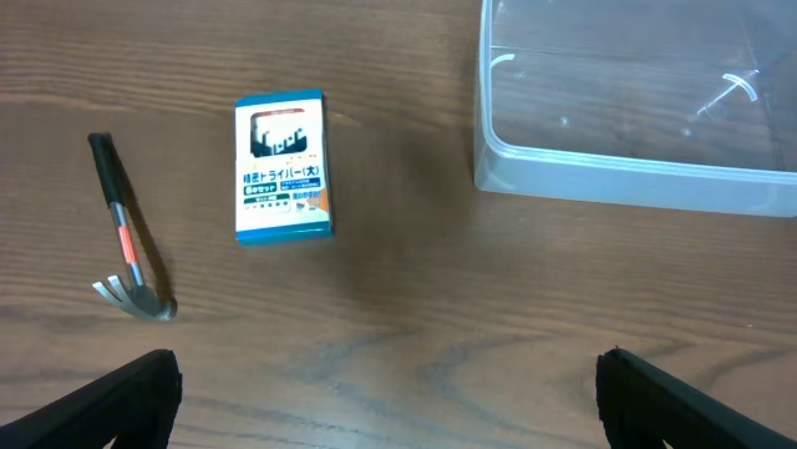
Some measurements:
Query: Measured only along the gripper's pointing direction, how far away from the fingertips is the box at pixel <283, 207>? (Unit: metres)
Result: 0.232 metres
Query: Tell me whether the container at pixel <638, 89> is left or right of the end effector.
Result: Right
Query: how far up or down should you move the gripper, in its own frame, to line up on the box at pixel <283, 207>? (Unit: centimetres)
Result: Down by 6.1 centimetres
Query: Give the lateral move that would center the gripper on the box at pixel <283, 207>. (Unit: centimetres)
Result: Left by 9.6 centimetres
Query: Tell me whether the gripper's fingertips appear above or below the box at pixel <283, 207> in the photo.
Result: Below
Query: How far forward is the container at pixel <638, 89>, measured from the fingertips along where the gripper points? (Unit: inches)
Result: 13.8 inches
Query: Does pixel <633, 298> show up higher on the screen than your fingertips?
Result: Yes
